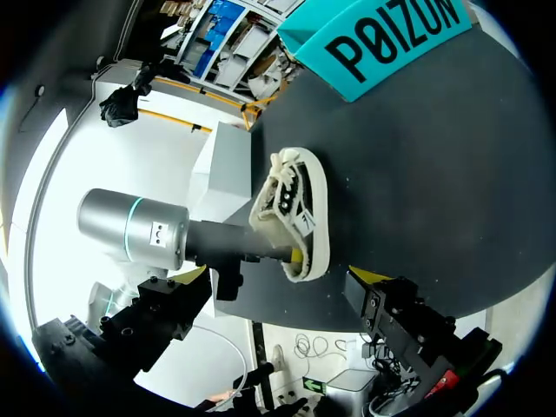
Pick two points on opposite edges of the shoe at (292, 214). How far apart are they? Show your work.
Real size ≈ 13.9 cm
Endpoints: (249, 216), (326, 213)
Size in the image = √((326 - 249)² + (216 - 213)²) = 77 px
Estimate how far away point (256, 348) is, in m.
1.45
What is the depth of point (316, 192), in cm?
31.4
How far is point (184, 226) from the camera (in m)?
0.22
